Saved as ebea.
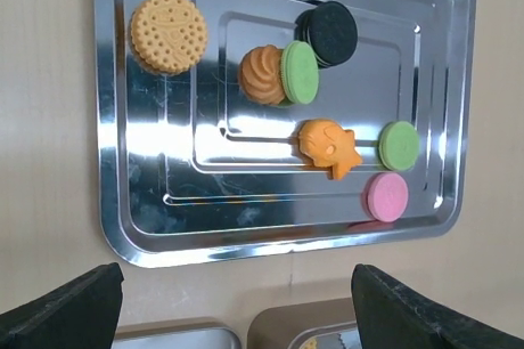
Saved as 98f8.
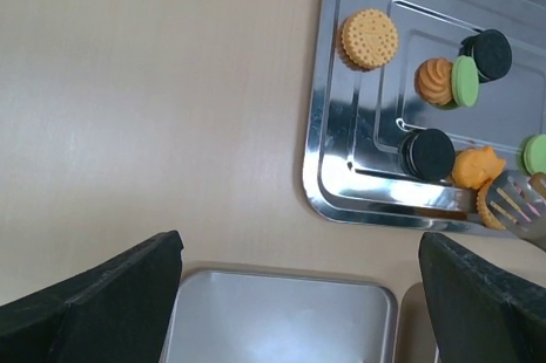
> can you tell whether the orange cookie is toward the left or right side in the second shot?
right
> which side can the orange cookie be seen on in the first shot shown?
left
